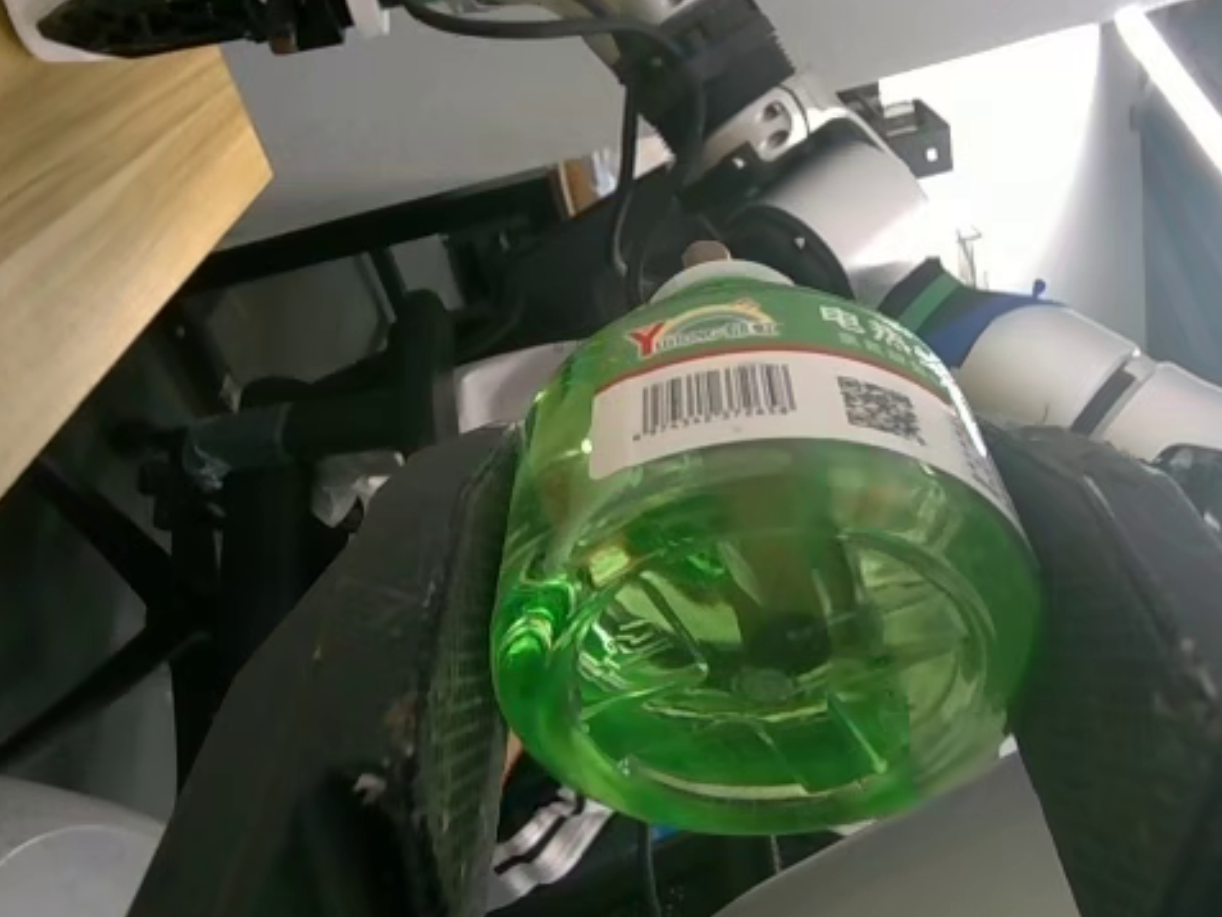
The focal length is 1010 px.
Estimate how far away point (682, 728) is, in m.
0.082
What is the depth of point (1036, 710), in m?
0.079
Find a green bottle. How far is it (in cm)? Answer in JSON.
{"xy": [769, 592], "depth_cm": 7.5}
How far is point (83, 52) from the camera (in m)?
0.336
